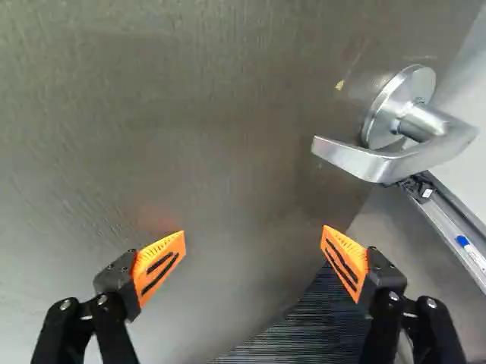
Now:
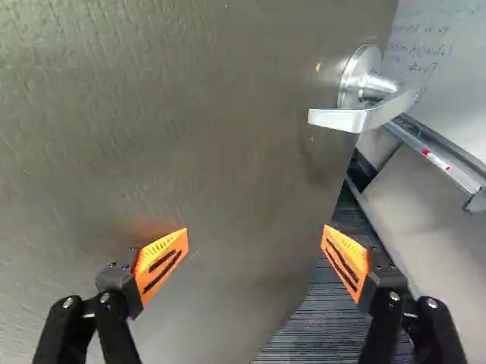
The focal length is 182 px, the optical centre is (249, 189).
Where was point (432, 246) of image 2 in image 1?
[370, 222]
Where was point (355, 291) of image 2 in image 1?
on the gripper
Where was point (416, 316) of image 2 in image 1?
on the gripper
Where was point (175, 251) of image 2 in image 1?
moved
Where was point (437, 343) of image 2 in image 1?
on the gripper
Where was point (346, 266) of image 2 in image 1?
on the gripper
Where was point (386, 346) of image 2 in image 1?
on the gripper
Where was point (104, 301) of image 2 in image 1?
on the gripper
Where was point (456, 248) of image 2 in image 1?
[386, 222]
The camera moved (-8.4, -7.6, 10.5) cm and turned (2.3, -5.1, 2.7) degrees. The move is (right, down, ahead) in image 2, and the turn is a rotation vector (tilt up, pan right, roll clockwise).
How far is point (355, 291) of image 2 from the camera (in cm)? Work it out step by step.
Match in image 1: it moves with the camera, so can't triangulate
Estimated depth ≈ 12.4 cm
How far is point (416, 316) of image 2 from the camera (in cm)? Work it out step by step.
Match in image 1: it moves with the camera, so can't triangulate
Estimated depth ≈ 9.8 cm
